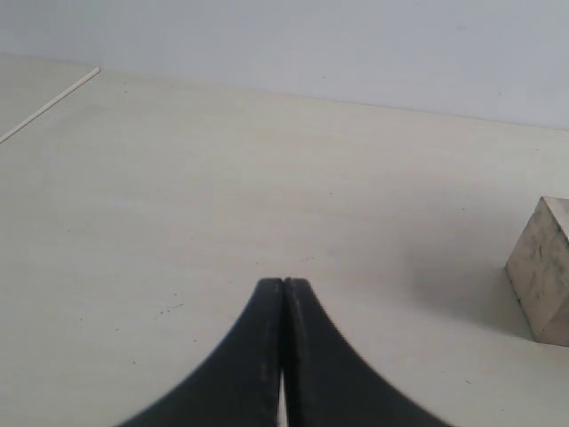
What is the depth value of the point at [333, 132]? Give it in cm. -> 57.9 cm
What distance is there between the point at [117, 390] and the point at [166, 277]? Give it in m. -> 0.095 m
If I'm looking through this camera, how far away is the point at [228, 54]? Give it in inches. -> 25.8 in
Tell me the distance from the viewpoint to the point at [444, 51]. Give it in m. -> 0.599 m
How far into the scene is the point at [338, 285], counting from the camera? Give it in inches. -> 14.0 in
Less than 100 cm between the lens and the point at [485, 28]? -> yes
